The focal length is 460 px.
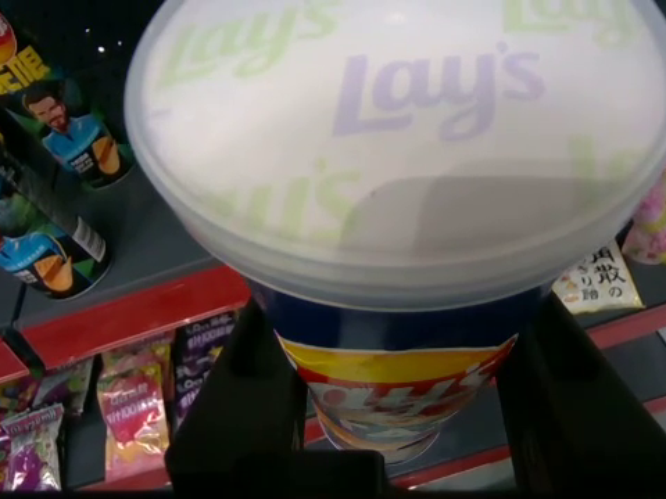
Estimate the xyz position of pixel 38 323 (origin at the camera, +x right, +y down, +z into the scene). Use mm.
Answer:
(-237, 60, 380)

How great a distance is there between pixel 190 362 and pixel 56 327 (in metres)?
0.434

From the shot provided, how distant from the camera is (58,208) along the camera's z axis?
35.3cm

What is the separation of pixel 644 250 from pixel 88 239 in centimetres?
74.7

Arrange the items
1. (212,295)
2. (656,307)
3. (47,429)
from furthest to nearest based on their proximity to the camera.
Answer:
(47,429) → (656,307) → (212,295)

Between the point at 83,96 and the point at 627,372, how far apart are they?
1104 mm

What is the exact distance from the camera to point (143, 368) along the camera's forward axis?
78.3 cm

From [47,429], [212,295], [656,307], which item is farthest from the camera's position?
[47,429]

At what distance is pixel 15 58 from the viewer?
0.373 metres

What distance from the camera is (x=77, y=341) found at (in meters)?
0.386

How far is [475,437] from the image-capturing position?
980mm

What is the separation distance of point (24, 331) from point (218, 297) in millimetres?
162

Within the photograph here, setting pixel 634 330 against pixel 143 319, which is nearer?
pixel 143 319

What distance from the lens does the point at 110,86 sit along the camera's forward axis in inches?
21.63

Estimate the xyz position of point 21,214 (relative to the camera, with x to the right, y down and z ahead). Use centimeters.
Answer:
(-21.2, -2.4, 32.4)

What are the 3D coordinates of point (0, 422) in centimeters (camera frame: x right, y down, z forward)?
(-57.6, 30.2, 82.2)

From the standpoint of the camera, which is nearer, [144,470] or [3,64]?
[3,64]

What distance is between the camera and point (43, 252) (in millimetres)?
346

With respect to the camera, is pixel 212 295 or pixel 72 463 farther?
pixel 72 463

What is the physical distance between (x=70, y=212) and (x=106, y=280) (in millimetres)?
60

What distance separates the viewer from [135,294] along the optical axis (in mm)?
369

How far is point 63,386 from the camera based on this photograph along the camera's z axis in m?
0.846

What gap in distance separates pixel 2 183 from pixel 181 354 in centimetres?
55.2
